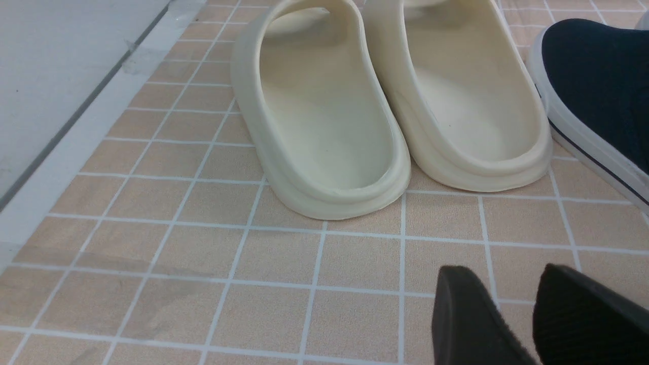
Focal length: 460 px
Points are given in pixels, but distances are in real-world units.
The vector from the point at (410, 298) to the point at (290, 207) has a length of 92 mm.
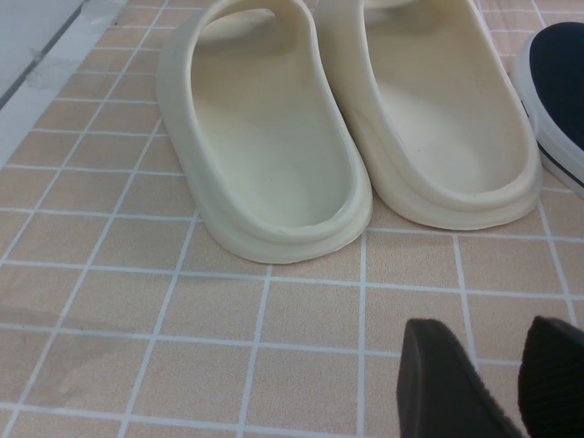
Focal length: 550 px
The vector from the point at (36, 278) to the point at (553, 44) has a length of 334 mm.
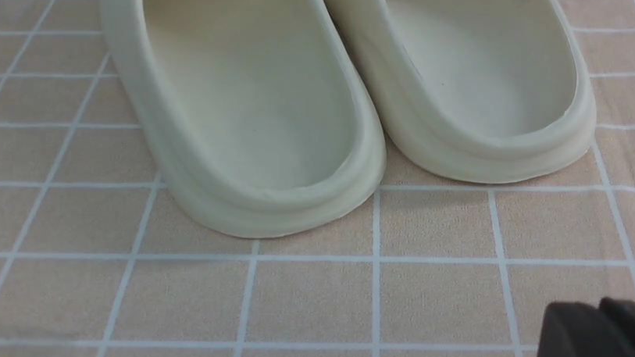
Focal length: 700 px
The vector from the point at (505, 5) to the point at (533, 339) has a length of 174 mm.
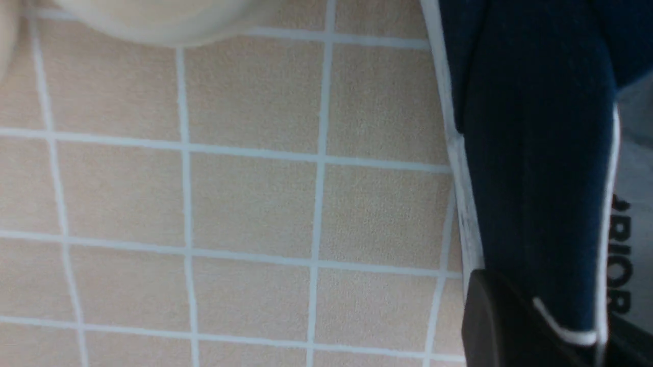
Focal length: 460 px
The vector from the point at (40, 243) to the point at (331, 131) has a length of 121 mm.
